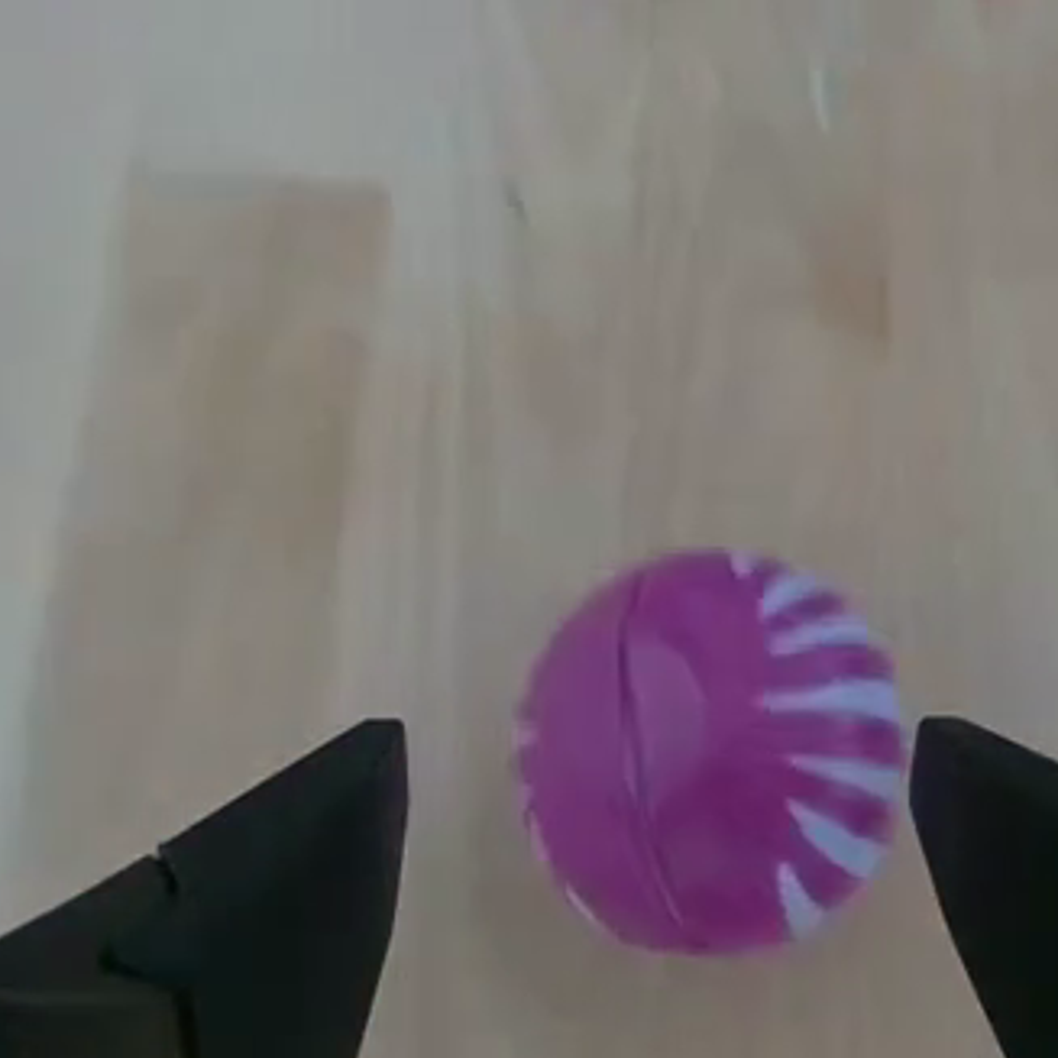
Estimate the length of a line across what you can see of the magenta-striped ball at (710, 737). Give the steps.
Real size ~ 5.3 cm
Endpoints: (710, 551), (710, 952)
Size in the image = 952 - 551 = 401 px
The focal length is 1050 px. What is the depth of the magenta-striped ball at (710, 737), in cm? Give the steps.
Depth = focal length * real size / size in the image = 1050 * 5.3 / 401 = 13.9 cm
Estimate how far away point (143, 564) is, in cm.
17.6
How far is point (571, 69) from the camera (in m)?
0.203
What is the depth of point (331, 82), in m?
0.200
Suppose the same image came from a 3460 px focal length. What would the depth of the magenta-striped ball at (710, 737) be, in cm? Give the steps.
Depth = focal length * real size / size in the image = 3460 * 5.3 / 401 = 45.7 cm
